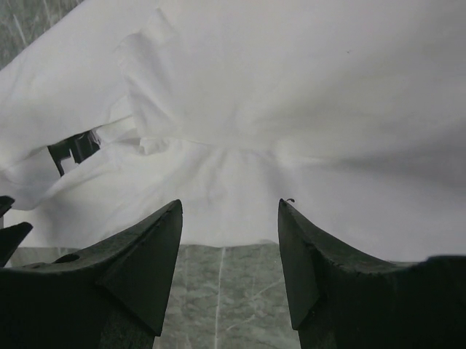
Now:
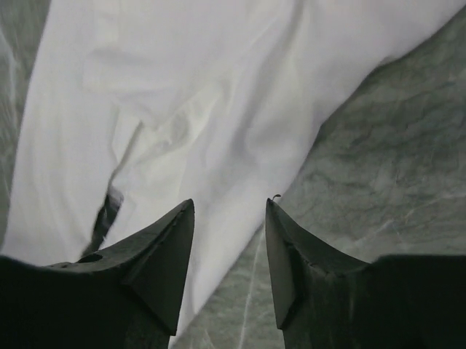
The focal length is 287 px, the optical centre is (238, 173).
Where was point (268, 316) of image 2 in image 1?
[234, 330]
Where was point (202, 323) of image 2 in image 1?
[183, 328]
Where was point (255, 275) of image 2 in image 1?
[220, 288]
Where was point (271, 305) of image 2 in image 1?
[237, 318]
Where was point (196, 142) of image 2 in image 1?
[164, 167]
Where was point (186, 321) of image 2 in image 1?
[170, 325]
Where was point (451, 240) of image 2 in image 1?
hidden
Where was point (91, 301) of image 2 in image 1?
on the gripper
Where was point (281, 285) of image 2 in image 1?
on the gripper
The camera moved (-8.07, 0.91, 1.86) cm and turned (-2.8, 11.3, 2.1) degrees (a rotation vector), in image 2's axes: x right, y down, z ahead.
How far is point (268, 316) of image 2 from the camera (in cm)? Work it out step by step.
Match in image 1: (234, 330)
Lens distortion: small
Without the rotation = (234, 330) rotated by (2.8, -11.3, -2.1) degrees = (183, 316)
Disparity in x = 183 − 268 = -85 px
Pixels from centre = 183 − 238 = -55 px
Depth = (focal length × move right − pixels from centre × move ahead) / disparity = (287 × (-8.07) − (-55) × 1.86) / (-85) = (-2316.09 − (-102.3)) / (-85) = -2213.79 / (-85) = 26.0 cm
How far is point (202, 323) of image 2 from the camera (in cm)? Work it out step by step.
Match in image 1: (183, 328)
Lens distortion: small
Without the rotation = (183, 328) rotated by (2.8, -11.3, -2.1) degrees = (129, 322)
Disparity in x = 129 − 202 = -73 px
Pixels from centre = 129 − 238 = -109 px
Depth = (focal length × move right − pixels from centre × move ahead) / disparity = (287 × (-8.07) − (-109) × 1.86) / (-73) = (-2316.09 − (-202.74)) / (-73) = -2113.35 / (-73) = 28.9 cm
